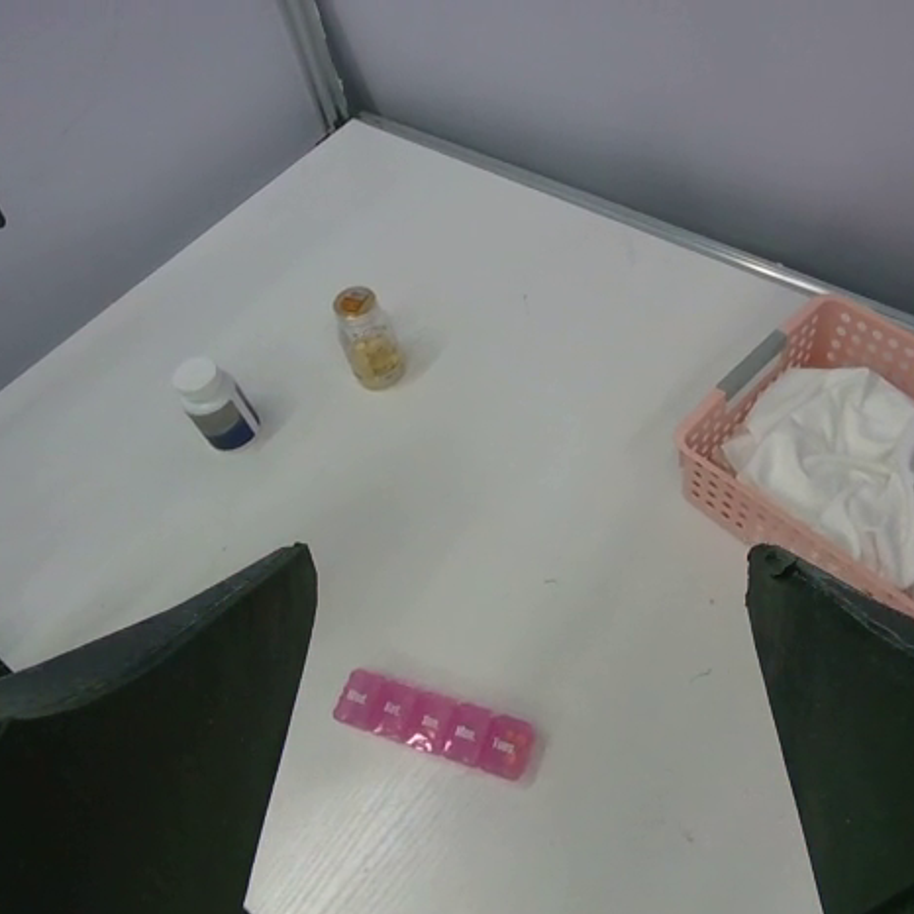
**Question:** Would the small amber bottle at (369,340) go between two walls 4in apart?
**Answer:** yes

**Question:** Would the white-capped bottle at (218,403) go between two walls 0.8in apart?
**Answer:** no

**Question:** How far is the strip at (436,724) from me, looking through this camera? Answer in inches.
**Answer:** about 21.0in

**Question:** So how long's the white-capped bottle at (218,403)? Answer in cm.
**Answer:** about 8.8cm

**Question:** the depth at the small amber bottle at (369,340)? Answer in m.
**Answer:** about 0.686m

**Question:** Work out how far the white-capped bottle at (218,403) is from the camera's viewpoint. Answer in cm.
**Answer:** about 65.6cm

